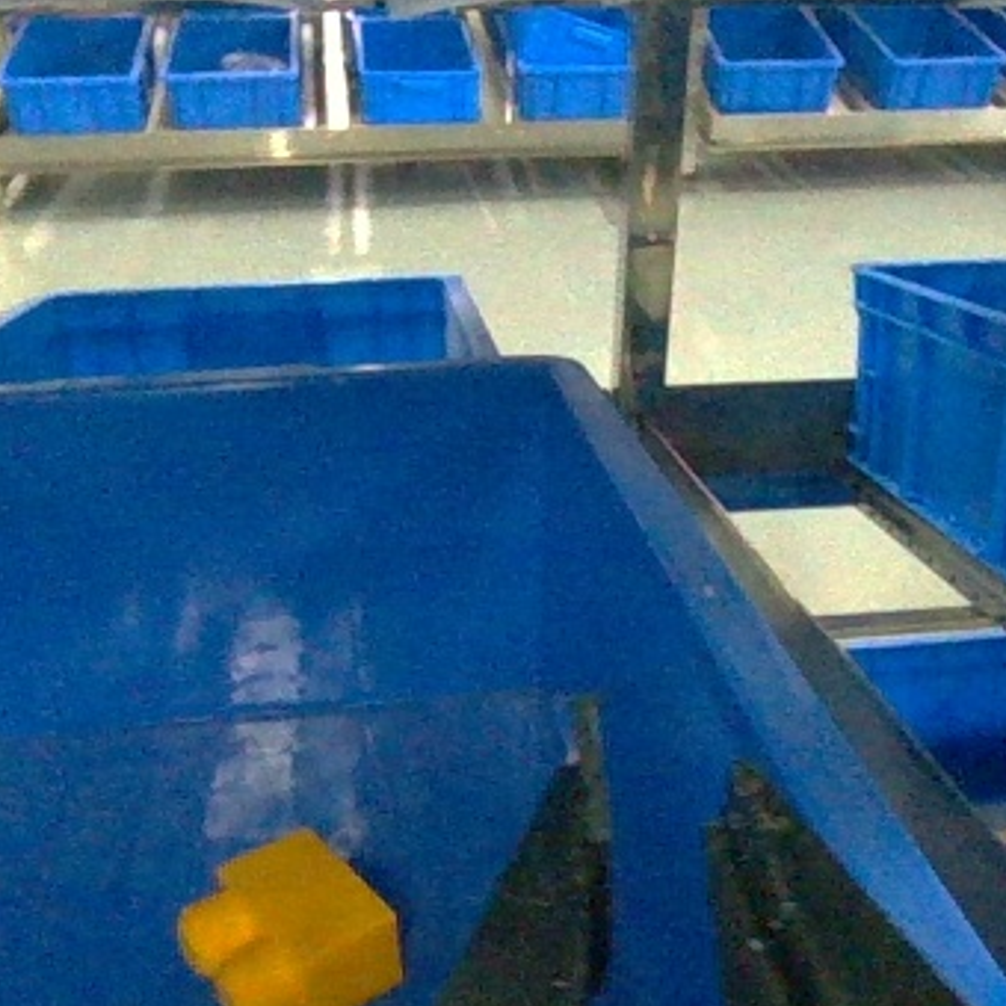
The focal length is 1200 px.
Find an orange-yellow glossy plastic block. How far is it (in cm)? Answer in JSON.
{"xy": [297, 942], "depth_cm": 38.7}
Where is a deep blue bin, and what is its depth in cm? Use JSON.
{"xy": [362, 321], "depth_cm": 90.7}
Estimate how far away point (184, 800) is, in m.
0.506
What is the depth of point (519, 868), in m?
0.084
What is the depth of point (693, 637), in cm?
30.5
